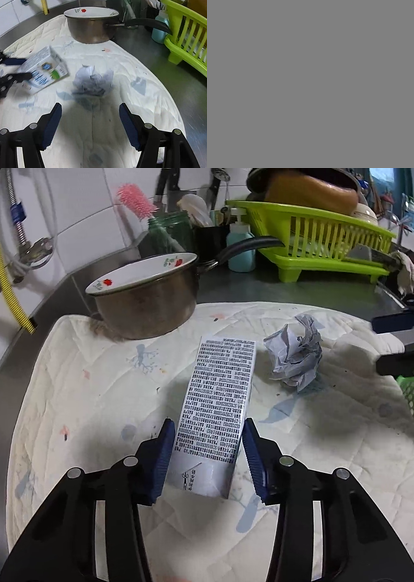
- lens-to-carton located at x=47, y=68 distance (millimetres): 187
- the paper ball located at x=92, y=80 or the steel pot located at x=91, y=27 farther away: steel pot
- range to the point at x=86, y=144 (millimetres): 162
